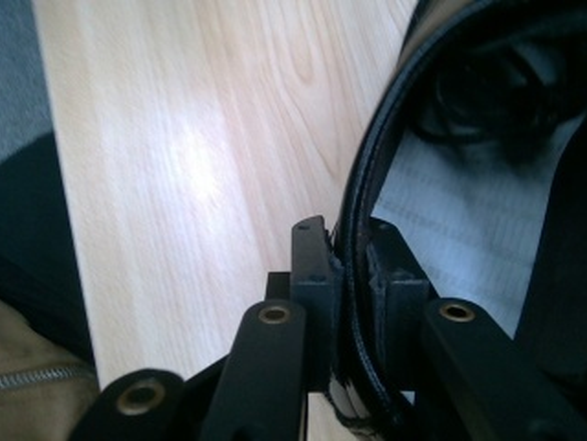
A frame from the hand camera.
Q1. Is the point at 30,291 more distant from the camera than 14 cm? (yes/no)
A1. yes

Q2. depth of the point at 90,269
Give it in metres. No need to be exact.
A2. about 0.19 m

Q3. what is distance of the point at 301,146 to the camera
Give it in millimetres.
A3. about 184 mm

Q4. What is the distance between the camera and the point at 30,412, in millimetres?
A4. about 218 mm

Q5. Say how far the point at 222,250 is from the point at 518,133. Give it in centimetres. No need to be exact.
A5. about 14 cm

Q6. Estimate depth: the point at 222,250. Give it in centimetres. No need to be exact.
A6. about 18 cm

